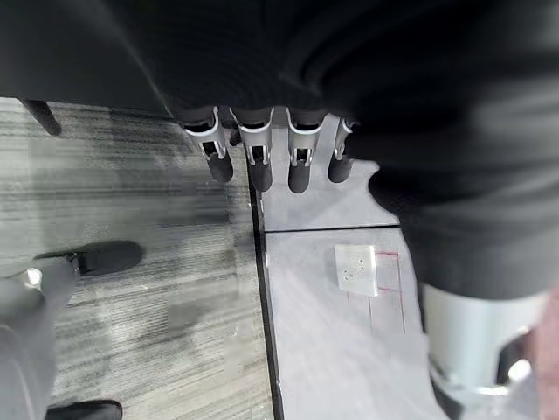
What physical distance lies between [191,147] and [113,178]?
0.181 metres

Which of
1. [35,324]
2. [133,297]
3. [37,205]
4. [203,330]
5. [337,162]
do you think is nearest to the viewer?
[337,162]

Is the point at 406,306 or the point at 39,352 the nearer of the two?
the point at 39,352

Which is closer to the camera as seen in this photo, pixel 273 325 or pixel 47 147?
pixel 47 147

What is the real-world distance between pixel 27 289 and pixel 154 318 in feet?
1.289

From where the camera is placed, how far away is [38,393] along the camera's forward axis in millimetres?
188

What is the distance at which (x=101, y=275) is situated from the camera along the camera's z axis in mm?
563

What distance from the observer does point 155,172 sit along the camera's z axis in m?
0.619

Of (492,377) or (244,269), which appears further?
(244,269)

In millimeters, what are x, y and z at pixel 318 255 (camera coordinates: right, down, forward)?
(65, 57, 545)

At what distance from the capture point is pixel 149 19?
0.056 meters

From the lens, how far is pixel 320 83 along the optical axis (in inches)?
2.43

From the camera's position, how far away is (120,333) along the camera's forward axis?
0.581 meters

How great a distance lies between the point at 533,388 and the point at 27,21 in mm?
538

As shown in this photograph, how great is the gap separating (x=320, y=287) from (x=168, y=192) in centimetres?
40.4

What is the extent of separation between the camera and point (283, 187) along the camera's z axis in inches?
24.65

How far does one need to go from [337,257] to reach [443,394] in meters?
0.418

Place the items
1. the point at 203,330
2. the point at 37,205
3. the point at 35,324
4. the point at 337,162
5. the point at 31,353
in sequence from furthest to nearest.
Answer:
the point at 203,330
the point at 37,205
the point at 35,324
the point at 31,353
the point at 337,162

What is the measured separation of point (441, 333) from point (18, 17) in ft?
0.973

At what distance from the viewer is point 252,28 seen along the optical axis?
5.5cm

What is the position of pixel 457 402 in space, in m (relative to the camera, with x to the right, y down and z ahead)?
(0.051, 0.052, 0.082)

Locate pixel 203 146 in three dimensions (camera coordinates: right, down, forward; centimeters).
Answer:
(-4.1, -4.0, 13.7)

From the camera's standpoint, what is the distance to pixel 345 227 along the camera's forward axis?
47.8cm
